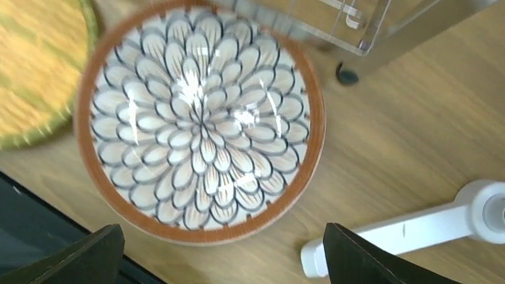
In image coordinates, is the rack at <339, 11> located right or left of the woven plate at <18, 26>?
Right
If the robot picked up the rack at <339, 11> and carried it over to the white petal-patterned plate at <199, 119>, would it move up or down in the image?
Down
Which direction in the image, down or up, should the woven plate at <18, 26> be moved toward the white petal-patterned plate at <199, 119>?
Down
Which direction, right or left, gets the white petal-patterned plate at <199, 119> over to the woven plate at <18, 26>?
Left
